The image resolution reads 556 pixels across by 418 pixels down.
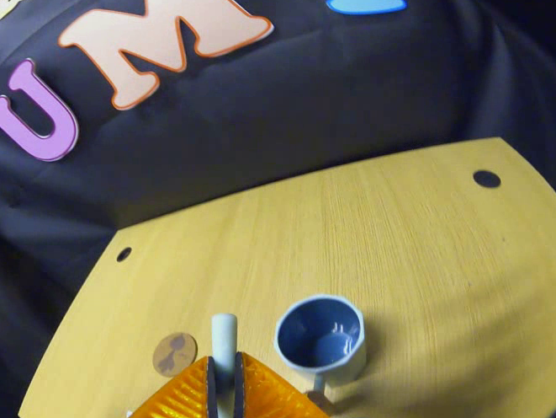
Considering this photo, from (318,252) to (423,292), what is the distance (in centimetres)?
18.0

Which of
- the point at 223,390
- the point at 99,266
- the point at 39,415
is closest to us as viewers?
the point at 223,390

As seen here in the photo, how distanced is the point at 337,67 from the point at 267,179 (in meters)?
0.324

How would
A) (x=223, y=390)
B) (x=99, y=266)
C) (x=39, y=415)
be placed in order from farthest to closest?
(x=99, y=266), (x=39, y=415), (x=223, y=390)

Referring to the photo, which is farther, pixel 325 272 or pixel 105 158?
pixel 105 158

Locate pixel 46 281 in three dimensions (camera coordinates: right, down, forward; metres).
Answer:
(-0.743, 0.246, 0.607)

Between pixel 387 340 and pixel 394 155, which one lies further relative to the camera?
pixel 394 155

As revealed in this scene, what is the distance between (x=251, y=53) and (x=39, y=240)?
77.0 cm

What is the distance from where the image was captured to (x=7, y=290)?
1.647 feet

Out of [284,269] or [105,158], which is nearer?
[284,269]

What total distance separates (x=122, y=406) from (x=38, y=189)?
2.016 ft

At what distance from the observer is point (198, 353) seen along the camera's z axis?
0.324 m

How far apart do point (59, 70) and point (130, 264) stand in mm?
582

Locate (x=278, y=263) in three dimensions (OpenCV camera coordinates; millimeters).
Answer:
(3, 98, 427)

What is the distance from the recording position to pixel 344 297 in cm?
33.4

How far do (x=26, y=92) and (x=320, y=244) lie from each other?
731 millimetres

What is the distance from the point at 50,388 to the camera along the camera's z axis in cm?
30.4

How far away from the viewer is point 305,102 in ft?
1.582

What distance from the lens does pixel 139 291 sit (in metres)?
0.491

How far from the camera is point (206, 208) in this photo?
26.26 inches

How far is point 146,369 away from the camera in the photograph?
1.041 ft

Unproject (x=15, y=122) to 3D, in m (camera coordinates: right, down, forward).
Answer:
(-0.580, -0.273, 0.372)

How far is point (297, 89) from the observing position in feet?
1.526
